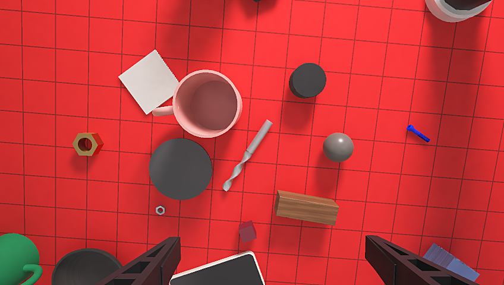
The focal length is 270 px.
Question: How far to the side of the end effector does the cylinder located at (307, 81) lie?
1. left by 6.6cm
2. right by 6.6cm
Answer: 2. right by 6.6cm

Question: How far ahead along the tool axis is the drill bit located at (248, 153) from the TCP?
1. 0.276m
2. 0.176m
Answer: 1. 0.276m

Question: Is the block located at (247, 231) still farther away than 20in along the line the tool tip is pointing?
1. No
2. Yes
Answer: 1. No

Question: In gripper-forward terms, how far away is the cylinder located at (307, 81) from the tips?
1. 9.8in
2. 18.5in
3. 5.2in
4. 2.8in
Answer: 1. 9.8in

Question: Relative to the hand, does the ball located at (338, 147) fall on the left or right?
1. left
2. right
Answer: 2. right

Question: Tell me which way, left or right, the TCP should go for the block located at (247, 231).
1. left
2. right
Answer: 1. left

